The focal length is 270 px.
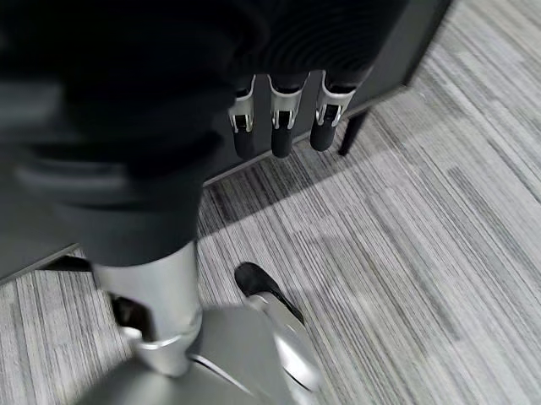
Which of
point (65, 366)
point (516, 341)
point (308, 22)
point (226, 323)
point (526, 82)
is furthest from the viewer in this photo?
point (526, 82)

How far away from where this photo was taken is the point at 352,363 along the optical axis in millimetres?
499

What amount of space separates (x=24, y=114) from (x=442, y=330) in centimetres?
64.0

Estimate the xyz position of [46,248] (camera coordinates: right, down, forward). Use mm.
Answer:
(-307, 47, 389)

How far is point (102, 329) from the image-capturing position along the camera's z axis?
23.25 inches

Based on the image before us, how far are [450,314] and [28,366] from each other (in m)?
0.90

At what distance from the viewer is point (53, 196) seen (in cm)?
7.2

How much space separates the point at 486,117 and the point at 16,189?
2.910ft

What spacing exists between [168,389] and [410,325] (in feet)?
1.68

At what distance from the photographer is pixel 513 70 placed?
65.6cm

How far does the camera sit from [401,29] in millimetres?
296

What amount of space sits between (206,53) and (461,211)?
0.68m

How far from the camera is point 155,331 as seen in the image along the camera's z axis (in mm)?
125

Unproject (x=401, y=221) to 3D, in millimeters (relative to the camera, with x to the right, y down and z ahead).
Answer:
(311, 11, 574)

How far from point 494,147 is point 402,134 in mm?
199

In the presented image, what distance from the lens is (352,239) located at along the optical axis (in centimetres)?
57.4

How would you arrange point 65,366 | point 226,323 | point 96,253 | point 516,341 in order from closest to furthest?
point 96,253 < point 226,323 < point 516,341 < point 65,366

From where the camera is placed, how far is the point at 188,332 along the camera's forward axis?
0.459 ft

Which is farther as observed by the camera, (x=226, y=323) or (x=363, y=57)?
(x=226, y=323)

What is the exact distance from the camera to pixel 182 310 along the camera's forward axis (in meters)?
0.13

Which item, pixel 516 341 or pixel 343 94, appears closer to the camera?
pixel 343 94

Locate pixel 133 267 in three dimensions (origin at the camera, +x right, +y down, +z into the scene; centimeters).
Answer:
(-4.6, 1.9, 10.0)

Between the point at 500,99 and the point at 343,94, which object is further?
the point at 500,99
